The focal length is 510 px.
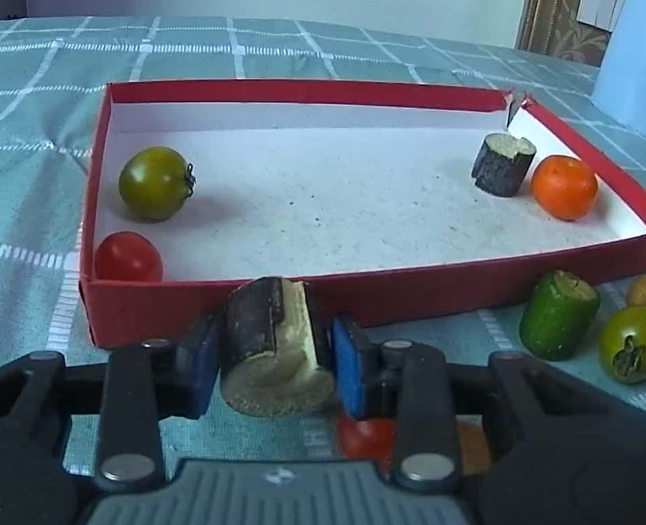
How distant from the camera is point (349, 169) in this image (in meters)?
0.30

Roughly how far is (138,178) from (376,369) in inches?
6.16

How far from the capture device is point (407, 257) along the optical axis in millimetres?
244

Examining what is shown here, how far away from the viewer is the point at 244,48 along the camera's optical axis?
1.549 feet

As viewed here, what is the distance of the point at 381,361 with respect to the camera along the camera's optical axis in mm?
107

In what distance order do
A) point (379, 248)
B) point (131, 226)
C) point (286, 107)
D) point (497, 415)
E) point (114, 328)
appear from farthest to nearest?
1. point (286, 107)
2. point (379, 248)
3. point (131, 226)
4. point (114, 328)
5. point (497, 415)

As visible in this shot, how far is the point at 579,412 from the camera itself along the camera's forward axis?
0.08 m

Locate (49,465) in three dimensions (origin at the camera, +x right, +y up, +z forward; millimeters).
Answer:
(-36, -29, 58)

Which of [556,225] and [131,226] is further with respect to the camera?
[556,225]

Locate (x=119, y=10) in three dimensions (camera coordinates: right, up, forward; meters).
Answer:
(-0.487, 0.601, 1.052)

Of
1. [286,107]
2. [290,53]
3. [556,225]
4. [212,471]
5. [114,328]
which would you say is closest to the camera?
[212,471]

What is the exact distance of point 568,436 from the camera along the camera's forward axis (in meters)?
0.07

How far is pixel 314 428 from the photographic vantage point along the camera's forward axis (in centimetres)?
16.4

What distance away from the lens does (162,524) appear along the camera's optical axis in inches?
2.08

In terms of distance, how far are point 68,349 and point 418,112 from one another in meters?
0.29

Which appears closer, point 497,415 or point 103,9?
point 497,415

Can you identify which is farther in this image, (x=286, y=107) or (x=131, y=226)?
(x=286, y=107)

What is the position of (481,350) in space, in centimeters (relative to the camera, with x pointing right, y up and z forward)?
(6.6, -3.7, 20.4)

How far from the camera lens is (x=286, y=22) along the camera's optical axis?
59.4cm

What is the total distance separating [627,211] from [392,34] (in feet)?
1.48

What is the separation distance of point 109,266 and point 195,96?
0.16 meters

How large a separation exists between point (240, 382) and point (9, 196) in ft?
0.60

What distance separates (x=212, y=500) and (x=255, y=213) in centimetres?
20.1
